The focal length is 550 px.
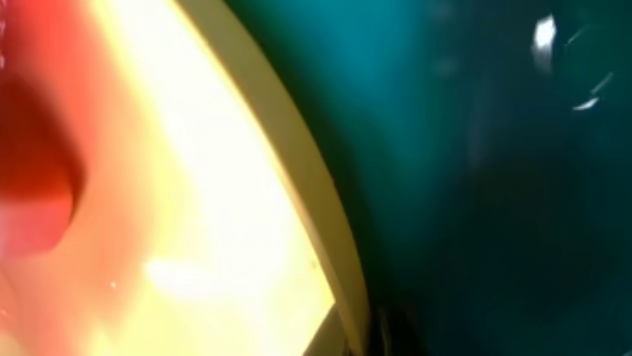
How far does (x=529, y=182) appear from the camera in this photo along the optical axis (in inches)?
3.05

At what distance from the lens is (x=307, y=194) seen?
0.301ft

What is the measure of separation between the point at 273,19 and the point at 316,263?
44 mm

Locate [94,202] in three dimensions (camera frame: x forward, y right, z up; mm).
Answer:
(131, -50, -5)

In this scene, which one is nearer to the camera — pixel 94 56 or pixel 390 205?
pixel 390 205

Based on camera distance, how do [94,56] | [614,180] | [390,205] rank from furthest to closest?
1. [94,56]
2. [390,205]
3. [614,180]

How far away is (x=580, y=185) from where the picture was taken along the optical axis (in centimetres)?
7.4

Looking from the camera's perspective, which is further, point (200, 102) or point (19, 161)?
point (19, 161)

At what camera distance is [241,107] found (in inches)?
3.64

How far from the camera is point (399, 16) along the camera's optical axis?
0.078 m

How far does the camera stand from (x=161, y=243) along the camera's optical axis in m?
0.124

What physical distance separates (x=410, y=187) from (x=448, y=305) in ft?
0.071

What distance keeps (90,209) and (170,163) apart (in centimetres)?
3.1

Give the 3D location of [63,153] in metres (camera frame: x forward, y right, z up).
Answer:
(0.130, -0.057, 0.006)

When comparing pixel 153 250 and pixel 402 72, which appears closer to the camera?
pixel 402 72

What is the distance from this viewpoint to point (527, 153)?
7.6 cm

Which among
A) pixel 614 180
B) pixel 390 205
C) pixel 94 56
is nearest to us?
pixel 614 180

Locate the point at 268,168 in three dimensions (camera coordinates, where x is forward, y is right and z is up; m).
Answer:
(0.100, -0.008, 0.002)

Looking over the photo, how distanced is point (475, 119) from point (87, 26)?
0.262 feet

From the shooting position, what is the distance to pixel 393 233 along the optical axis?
9.3 cm

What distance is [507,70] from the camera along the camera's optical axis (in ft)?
0.240
